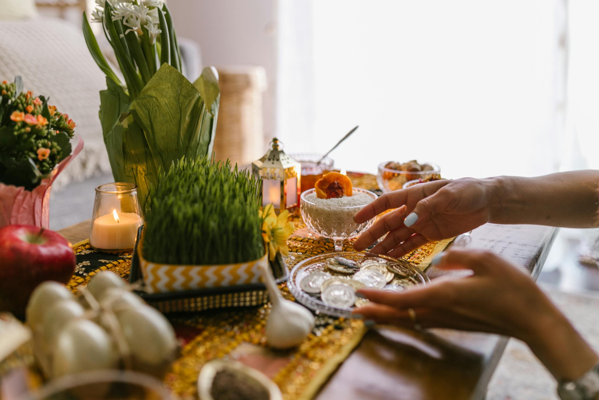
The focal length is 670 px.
### From this vantage point, how far off is the spot at column 480, row 342?
around 68.3 cm

### Pick the farther one: the woven basket or the glass plate of coins.
the woven basket

### What's the camera depth reading for the green tissue paper wrap?
around 95.5 cm

### The yellow chevron pot vs the shredded coconut in bowl: is the first one farther from the camera? True or false?
false

### how far is the glass plate of coins at column 347, row 279 from the yellow chevron pot at column 198, row 274 in real life
around 17.7 cm

### Is it more than 500 cm from the camera to the spot at column 375, row 56? True or false?
false

